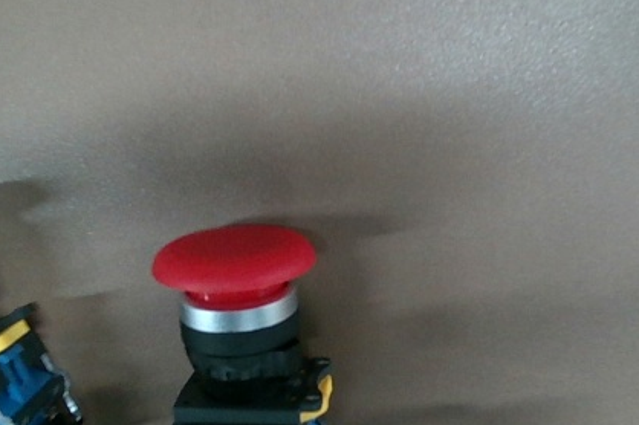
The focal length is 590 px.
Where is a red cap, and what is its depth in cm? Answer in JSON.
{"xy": [234, 266], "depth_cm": 13.9}
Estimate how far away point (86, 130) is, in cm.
15.8
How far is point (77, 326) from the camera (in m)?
0.171
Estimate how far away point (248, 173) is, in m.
0.158
